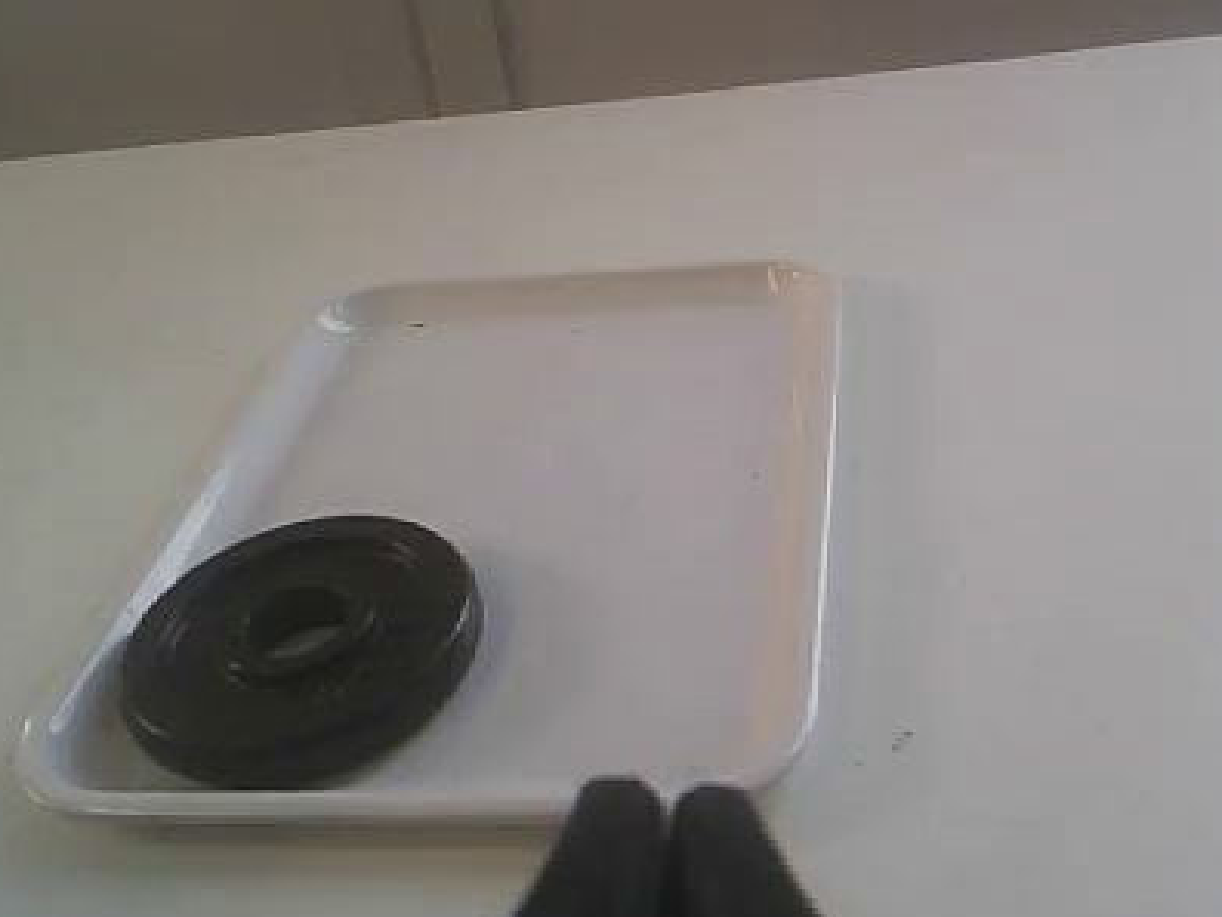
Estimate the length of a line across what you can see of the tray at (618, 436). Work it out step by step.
Real span ≈ 19.9 cm
Edge pixels: (162, 541), (825, 541)
Span in pixels = 825 - 162 = 663 px
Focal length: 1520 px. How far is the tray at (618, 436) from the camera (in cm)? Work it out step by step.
Distance = focal length · real span / span in pixels = 1520 · 19.9 / 663 = 45.6 cm
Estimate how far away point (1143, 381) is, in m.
0.45
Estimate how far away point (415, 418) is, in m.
0.50
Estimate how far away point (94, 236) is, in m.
0.67
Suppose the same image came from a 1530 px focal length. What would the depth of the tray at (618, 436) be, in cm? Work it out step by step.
Distance = focal length · real span / span in pixels = 1530 · 19.9 / 663 = 45.9 cm
